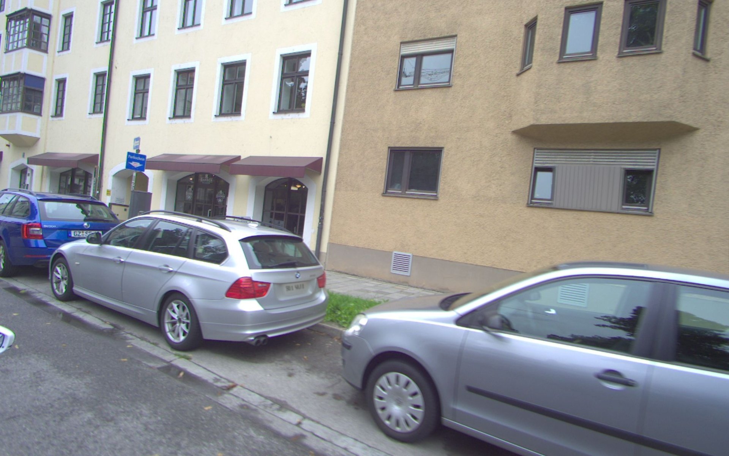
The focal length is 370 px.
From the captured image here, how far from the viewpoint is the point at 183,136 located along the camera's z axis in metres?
14.3

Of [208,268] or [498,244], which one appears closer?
[208,268]

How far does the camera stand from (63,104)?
62.9 ft

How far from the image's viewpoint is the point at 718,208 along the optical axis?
700cm

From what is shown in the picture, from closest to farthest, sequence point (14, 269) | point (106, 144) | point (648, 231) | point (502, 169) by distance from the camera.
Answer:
point (14, 269) → point (648, 231) → point (502, 169) → point (106, 144)

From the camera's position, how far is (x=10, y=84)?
1966 cm

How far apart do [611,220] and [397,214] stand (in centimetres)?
482

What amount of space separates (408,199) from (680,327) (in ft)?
26.6

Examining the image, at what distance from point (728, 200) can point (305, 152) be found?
9907mm

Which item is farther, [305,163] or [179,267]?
[305,163]

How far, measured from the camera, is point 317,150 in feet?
37.1

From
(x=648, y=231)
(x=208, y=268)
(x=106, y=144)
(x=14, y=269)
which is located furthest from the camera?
(x=106, y=144)

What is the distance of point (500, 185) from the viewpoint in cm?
883

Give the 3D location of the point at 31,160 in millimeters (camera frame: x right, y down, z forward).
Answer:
(-16488, -3679, 18464)

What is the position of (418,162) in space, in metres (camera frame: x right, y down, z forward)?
(1.77, -2.43, 12.53)

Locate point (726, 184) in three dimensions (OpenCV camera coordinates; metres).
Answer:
(6.70, -0.97, 6.96)

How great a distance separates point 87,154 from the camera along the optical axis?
57.7ft

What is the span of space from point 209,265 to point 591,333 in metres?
3.88

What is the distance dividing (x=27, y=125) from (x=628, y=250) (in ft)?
86.1

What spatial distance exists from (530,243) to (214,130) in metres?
11.2

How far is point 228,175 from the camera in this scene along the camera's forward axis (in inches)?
516

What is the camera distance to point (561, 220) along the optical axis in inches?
323

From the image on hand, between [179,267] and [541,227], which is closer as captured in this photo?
[179,267]
